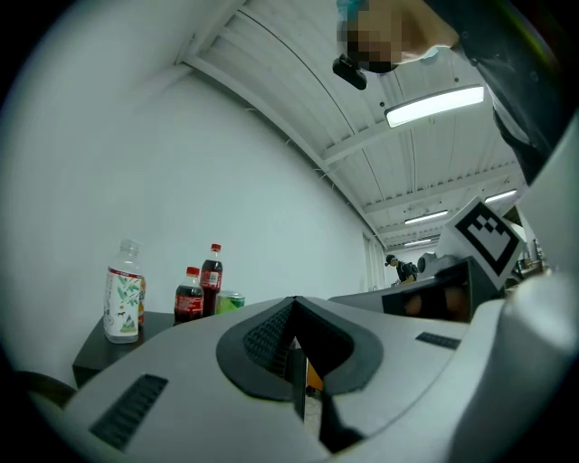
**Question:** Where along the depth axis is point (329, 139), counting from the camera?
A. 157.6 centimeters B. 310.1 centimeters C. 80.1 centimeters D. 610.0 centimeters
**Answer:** A. 157.6 centimeters

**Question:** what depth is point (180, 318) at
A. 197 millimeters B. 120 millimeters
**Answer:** A. 197 millimeters

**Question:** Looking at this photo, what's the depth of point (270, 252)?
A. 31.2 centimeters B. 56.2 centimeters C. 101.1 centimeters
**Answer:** C. 101.1 centimeters

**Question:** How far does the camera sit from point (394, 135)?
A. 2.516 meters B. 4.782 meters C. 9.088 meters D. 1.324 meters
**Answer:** D. 1.324 meters

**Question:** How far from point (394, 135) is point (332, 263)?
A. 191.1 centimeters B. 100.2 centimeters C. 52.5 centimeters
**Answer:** A. 191.1 centimeters

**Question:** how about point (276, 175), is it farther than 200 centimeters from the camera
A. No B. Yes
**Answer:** A. No

